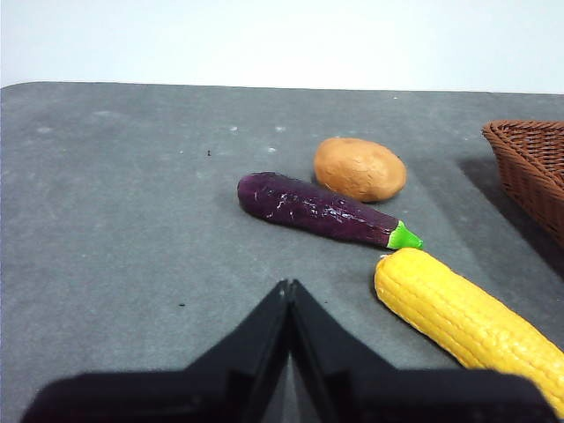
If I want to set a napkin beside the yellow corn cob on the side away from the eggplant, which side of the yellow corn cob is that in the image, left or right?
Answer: right
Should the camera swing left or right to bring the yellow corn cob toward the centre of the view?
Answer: right
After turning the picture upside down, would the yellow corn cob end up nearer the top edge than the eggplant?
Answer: yes
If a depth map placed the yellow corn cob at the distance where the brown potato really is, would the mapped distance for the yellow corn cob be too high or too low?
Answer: too high
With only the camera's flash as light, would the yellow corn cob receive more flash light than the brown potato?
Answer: yes
